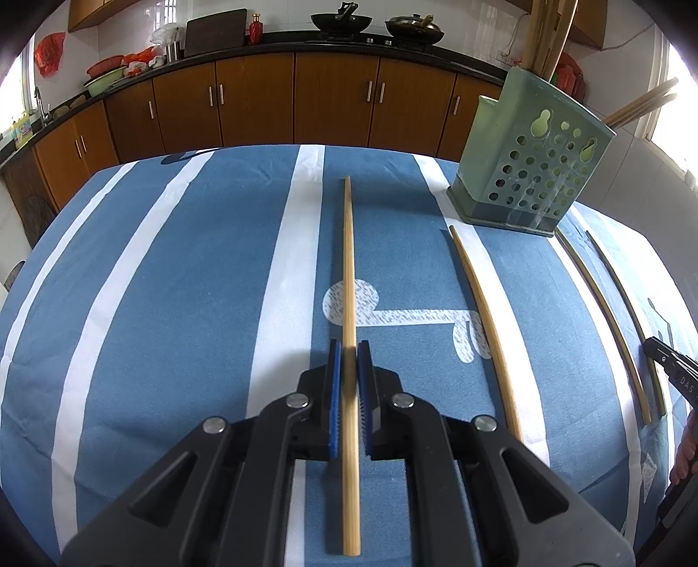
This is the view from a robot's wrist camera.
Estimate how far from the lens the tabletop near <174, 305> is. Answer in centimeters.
The tabletop near <174, 305> sits about 13.6 cm away.
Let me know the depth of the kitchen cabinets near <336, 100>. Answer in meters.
Close to 1.040 m.
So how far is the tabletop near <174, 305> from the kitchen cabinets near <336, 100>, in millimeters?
Close to 1256 mm.
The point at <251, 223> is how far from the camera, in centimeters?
Roughly 18.5 cm.
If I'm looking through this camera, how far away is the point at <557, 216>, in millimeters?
That's 209 mm.
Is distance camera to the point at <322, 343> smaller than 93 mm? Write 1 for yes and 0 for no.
0
